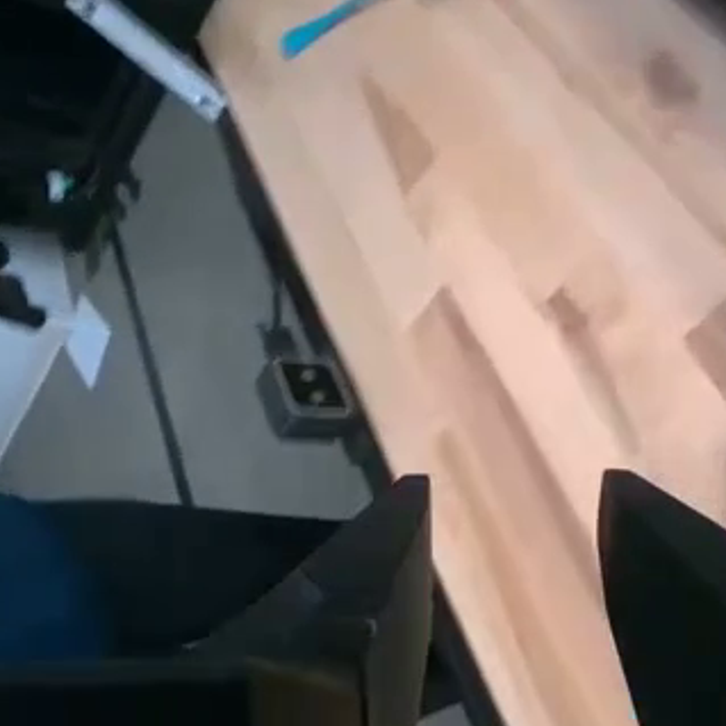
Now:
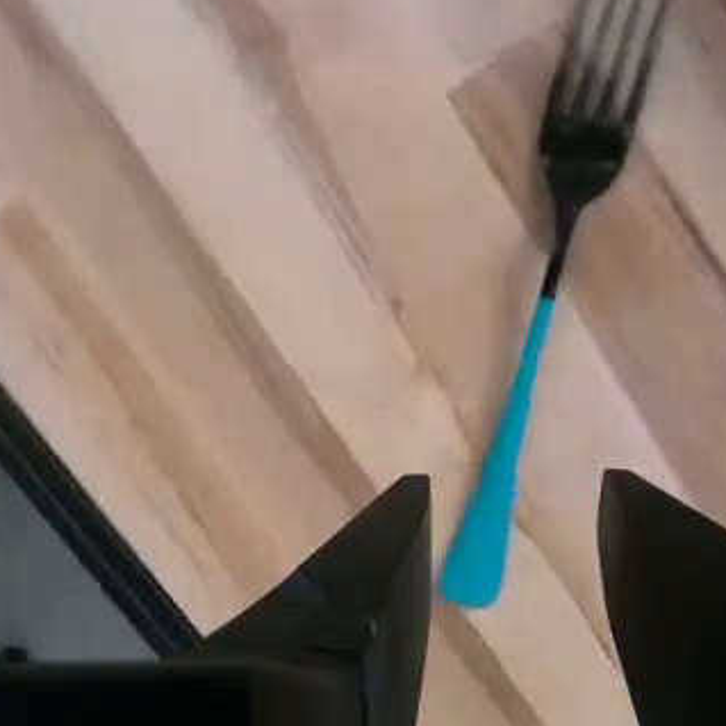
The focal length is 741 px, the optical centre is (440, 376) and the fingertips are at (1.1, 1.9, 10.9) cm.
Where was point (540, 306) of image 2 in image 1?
out of view
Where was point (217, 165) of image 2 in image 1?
[549, 400]
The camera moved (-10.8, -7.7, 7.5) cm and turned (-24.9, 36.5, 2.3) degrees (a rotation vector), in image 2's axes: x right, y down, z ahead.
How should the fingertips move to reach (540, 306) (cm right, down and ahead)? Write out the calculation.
Same point in image 1: out of view, so can't triangulate
Depth ≈ 23.4 cm
Right of the camera = (x - centre x) · depth / focal length = (540 - 440) · 23.4 / 741 = 3.2 cm
Down from the camera = (y - centre y) · depth / focal length = (306 - 376) · 23.4 / 741 = -2.2 cm
From the fingertips = (right, down, depth) - fingertips = (3.2, -2.2, 23.4) - (1.1, 1.9, 10.9) = (2.1, -4.1, 12.5) cm
Between the fingers? no
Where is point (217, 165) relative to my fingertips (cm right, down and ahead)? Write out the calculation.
Same point in image 1: (549, 400)
Lens distortion: small
With the camera's turn undone = (549, 400) rotated by (24.9, -36.5, -2.3) degrees = (13, 34)
Disparity in x = 13 - 217 = -204 px
Pixels from centre = 13 - 440 = -427 px
Depth = (focal length · move right - pixels from centre · move ahead) / disparity = (741 · (-10.8) - (-427) · 7.5) / (-204) = (-8002.8 - (-3202.5)) / (-204) = -4800.3 / (-204) = 23.5 cm
Right of the camera = (x - centre x) · depth / focal length = (217 - 440) · 23.5 / 741 = -7.1 cm
Down from the camera = (y - centre y) · depth / focal length = (165 - 376) · 23.5 / 741 = -6.7 cm
From the fingertips = (right, down, depth) - fingertips = (-7.1, -6.7, 23.5) - (1.1, 1.9, 10.9) = (-8.2, -8.6, 12.6) cm
Between the fingers? no
